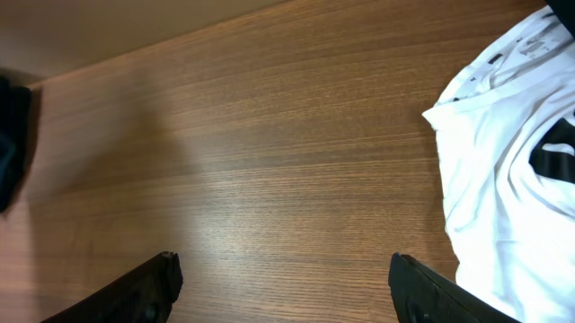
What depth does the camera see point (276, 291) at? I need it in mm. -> 283 millimeters
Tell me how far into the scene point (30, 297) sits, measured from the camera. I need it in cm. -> 40.5 centimeters
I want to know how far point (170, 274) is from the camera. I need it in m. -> 0.088 meters
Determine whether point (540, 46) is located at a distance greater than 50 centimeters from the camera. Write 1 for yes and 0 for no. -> 0
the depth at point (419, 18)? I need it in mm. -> 312 millimeters
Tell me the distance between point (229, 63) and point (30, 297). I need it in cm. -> 42.9 centimeters
